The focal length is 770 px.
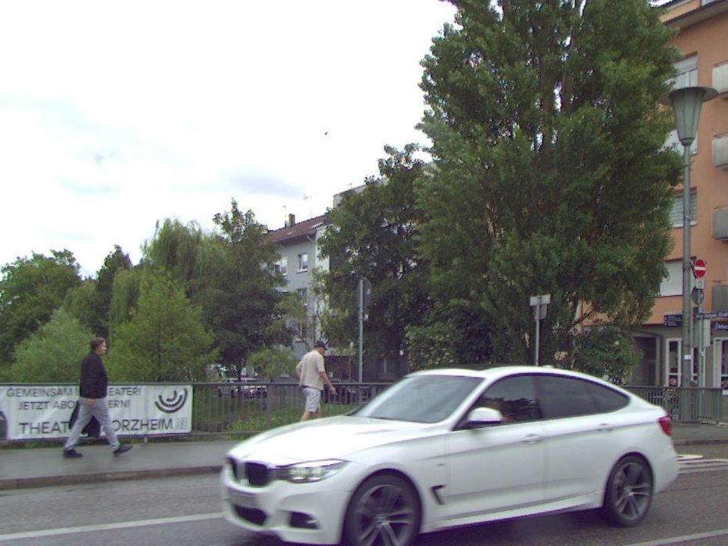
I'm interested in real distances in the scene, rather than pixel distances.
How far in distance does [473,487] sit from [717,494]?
400 centimetres

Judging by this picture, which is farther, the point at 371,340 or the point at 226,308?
the point at 226,308

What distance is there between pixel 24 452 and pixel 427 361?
59.0ft

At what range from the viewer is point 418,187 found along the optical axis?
27.7 meters

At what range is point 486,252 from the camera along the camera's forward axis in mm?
26750

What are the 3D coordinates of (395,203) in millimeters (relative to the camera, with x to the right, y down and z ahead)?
(1284, -2794, 33093)

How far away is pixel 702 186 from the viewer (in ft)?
111

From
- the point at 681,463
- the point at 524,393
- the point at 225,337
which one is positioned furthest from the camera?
the point at 225,337

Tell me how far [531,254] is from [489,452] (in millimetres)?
18035

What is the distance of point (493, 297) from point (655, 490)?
16814mm

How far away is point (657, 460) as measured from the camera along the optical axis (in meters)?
7.78

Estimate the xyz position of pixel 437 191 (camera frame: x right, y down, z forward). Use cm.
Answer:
(243, -254, 2612)

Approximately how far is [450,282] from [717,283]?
12.3 metres

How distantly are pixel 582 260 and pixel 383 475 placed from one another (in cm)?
1994

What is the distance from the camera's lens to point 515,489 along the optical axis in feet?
21.5

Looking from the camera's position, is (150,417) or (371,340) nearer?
(150,417)

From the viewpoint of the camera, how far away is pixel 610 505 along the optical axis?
7.95 metres

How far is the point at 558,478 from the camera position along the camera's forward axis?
687cm

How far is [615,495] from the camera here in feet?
23.9

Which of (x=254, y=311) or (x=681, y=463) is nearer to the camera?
(x=681, y=463)

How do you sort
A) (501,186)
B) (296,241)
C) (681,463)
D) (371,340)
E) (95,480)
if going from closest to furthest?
1. (681,463)
2. (95,480)
3. (501,186)
4. (371,340)
5. (296,241)

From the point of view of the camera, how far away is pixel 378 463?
6132mm

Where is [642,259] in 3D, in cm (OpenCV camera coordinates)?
(869, -34, 2463)
